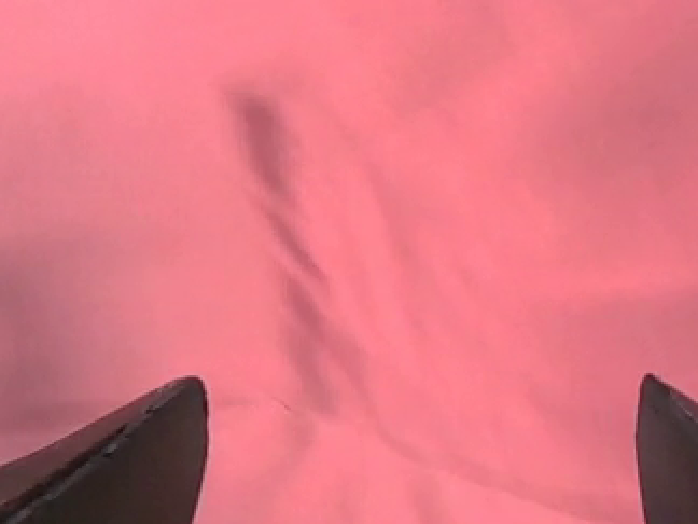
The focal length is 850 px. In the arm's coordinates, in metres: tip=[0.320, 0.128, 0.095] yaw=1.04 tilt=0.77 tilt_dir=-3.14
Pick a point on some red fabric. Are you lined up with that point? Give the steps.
Red fabric: at (419, 113)
Going straight down, the gripper lands at: (579, 299)
Gap right in the image ≈ -0.048 m
Gap up in the image ≈ 0.048 m
Image right, in the arm's axes = (cos(yaw), sin(yaw)) = (cos(1.04), sin(1.04)) = (0.506, 0.862)
Image up, in the arm's axes = (-sin(yaw), cos(yaw)) = (-0.862, 0.506)
Move = gap right · image right + gap up · image up = -0.048 · (0.506, 0.862) + 0.048 · (-0.862, 0.506) = (-0.066, -0.017) m
New position = tip + move = (0.320, 0.128) + (-0.066, -0.017) = (0.254, 0.111) m
Length of the move = √((-0.066)² + (-0.017)²) = 0.068 m
Lined up (within 0.02 m)? 0.068 ≥ 0.02, so no
